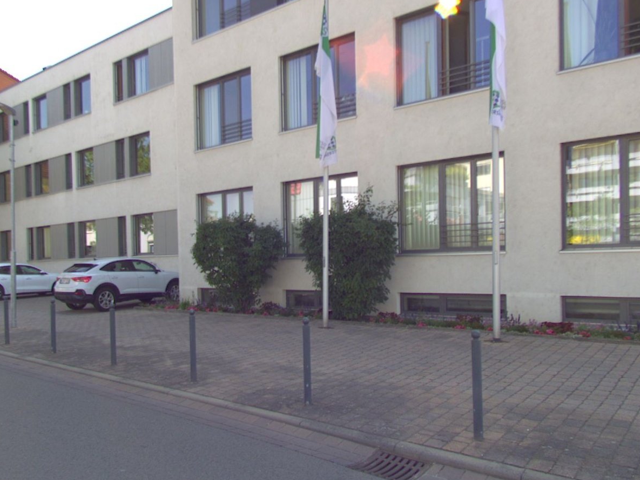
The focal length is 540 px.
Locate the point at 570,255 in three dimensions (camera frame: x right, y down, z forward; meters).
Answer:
(4.57, 0.30, 10.33)

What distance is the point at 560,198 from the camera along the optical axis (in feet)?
34.4

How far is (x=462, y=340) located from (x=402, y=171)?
482 centimetres

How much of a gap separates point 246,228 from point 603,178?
7568 mm

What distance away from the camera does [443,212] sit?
1192 centimetres

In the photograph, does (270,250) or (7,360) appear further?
(270,250)

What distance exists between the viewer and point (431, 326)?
10.2m

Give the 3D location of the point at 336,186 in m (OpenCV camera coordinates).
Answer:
(0.39, -1.28, 13.40)

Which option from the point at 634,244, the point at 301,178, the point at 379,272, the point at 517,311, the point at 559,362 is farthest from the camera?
the point at 301,178

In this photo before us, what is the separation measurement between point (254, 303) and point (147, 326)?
3.06m

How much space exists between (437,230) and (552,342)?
13.8 feet

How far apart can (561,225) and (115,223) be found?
18446mm

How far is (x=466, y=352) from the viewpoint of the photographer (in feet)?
26.4

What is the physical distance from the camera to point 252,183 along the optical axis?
14859 mm

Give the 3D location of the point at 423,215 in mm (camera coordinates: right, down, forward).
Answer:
(2345, -539, 12626)

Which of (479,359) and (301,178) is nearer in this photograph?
(479,359)

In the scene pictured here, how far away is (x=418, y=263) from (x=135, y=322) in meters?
6.90

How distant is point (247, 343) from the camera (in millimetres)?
9280

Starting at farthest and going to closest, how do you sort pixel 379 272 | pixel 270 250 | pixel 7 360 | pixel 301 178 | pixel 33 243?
1. pixel 33 243
2. pixel 301 178
3. pixel 270 250
4. pixel 379 272
5. pixel 7 360

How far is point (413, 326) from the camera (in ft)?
34.2

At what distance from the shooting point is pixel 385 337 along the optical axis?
957 centimetres

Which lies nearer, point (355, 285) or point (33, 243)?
point (355, 285)

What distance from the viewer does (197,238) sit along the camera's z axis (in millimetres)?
13175
